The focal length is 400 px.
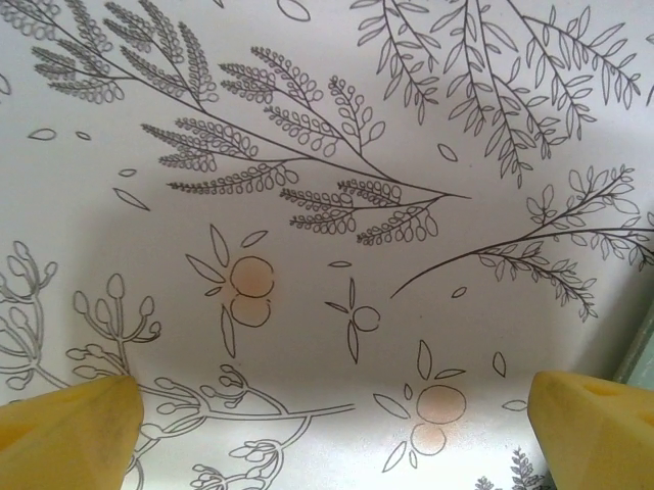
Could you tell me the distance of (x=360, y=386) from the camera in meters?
0.100

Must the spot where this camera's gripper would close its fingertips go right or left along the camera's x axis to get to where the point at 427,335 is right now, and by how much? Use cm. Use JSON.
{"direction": "right", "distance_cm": 2.2}

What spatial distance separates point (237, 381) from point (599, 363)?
0.304 feet

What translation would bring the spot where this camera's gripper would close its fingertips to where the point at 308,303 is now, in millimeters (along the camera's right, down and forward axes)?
(-7, -20, 3)

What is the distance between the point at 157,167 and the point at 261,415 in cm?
6.6

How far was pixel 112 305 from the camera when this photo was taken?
0.313 feet

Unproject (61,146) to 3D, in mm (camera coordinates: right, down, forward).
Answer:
(-62, -23, 90)

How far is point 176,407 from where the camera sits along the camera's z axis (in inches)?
3.92

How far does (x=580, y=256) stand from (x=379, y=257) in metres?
0.050

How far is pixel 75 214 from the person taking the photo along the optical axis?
92 millimetres

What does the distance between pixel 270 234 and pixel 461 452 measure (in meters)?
0.076

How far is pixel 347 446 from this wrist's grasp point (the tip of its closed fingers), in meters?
0.020

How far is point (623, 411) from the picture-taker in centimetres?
6.9

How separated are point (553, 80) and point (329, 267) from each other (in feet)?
0.224

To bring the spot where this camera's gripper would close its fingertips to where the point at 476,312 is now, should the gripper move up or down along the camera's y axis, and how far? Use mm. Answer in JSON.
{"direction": "up", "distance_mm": 18}

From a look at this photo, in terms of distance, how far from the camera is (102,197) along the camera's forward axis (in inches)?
3.62

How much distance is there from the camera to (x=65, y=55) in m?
0.088

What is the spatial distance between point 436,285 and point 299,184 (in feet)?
0.135

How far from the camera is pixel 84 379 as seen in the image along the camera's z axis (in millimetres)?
98

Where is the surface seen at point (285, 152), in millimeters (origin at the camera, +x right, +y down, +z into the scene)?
(-10, -22, 92)

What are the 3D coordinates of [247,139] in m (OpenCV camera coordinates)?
(-0.019, -0.024, 0.091)

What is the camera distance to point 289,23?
0.290 feet
